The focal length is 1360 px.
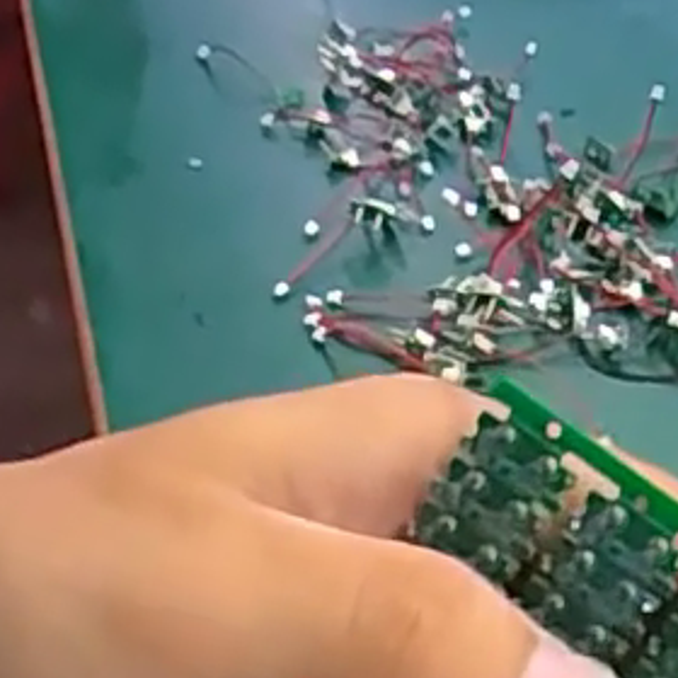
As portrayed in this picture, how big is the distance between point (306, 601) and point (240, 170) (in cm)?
38.5

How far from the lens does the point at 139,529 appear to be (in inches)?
7.03

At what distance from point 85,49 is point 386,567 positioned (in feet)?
1.548

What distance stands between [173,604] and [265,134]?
40.0cm

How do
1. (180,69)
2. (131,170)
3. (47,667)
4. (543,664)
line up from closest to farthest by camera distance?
(543,664), (47,667), (131,170), (180,69)

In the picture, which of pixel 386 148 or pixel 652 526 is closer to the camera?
pixel 652 526

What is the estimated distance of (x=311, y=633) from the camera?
0.538ft

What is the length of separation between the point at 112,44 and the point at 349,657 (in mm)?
478

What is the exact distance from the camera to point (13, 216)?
5.897 feet

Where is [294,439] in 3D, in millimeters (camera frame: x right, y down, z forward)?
(-6, 14, 188)

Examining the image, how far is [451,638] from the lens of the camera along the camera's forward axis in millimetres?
160

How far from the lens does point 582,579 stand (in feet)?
0.577

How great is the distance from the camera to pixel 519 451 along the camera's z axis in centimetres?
17.8

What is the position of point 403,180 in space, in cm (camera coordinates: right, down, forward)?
(2.5, -5.9, 52.0)

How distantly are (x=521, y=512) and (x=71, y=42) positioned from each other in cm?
46.9

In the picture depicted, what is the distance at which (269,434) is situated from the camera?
0.621ft

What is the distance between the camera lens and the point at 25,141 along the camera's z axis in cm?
172.2

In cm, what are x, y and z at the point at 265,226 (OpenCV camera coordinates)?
(-2.7, -4.1, 51.0)

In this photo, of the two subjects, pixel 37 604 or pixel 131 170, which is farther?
pixel 131 170

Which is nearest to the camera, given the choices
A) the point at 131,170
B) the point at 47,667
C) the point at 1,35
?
the point at 47,667

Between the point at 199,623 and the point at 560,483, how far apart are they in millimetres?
50

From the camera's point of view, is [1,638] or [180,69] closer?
[1,638]

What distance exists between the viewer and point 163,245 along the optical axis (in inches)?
19.86
